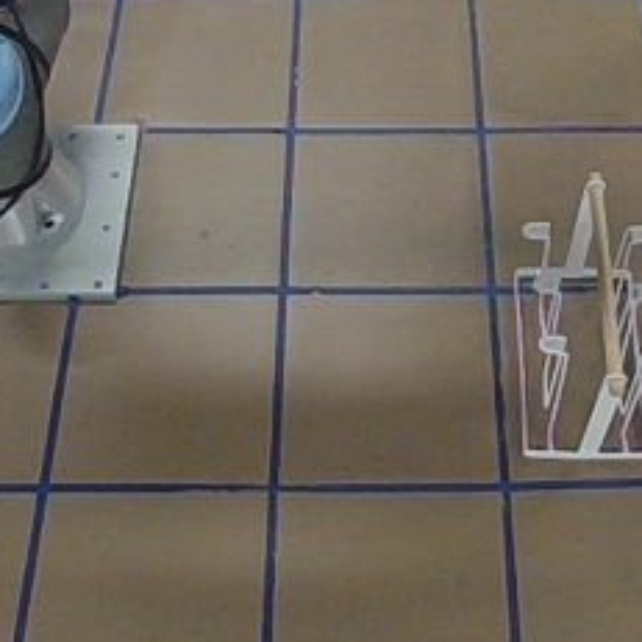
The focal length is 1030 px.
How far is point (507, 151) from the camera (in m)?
1.276
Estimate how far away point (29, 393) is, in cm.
111.8
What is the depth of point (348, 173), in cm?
126.3
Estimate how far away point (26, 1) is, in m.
1.086
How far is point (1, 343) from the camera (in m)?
1.148
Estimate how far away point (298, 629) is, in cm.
99.1
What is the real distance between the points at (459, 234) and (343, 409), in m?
0.266
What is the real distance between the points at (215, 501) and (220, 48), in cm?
63.7
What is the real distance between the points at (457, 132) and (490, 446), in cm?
43.3
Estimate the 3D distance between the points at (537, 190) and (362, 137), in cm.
23.1
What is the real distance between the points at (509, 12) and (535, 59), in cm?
9.4
